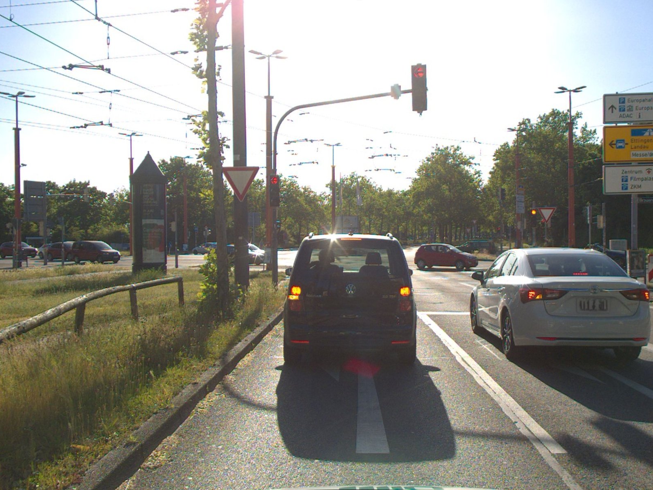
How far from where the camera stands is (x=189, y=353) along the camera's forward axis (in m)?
8.00

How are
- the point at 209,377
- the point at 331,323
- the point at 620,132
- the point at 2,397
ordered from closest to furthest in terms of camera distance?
the point at 2,397 < the point at 209,377 < the point at 331,323 < the point at 620,132

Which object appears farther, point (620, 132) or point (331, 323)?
point (620, 132)

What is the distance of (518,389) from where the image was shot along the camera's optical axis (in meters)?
6.97

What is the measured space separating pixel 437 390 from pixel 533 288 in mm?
2185

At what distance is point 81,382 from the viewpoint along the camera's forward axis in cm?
585

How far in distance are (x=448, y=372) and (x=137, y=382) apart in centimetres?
375

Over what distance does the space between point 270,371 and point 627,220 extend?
7368 centimetres

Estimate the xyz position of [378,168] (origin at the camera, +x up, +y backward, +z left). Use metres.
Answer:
(4.07, -36.68, -2.94)

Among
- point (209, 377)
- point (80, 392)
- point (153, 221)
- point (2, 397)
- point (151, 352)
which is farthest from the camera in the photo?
point (153, 221)

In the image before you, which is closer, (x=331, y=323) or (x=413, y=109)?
(x=331, y=323)

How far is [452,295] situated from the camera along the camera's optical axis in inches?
784

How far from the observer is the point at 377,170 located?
36.9m

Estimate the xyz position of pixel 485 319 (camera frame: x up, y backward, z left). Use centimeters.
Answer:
(-120, -1104, -269)

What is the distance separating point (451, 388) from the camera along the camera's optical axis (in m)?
7.05

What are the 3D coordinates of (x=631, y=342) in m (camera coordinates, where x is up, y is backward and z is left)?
(-1.15, -7.95, -3.75)

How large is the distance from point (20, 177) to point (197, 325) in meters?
46.8

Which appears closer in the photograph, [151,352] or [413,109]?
[151,352]

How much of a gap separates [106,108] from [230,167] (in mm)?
12275

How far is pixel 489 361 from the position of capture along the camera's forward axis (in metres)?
8.47

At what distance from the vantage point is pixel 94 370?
676 cm

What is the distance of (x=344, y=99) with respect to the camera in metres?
17.6

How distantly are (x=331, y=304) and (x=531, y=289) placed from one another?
2572 mm
